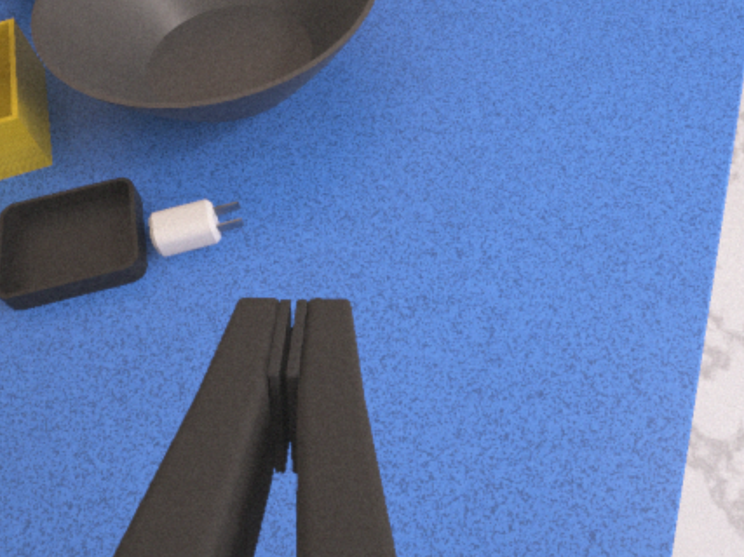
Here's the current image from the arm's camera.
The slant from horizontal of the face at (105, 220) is 0 degrees.
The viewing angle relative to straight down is 31 degrees.
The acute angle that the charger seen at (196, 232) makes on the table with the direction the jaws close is 15 degrees.
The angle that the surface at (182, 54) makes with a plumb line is 90 degrees.
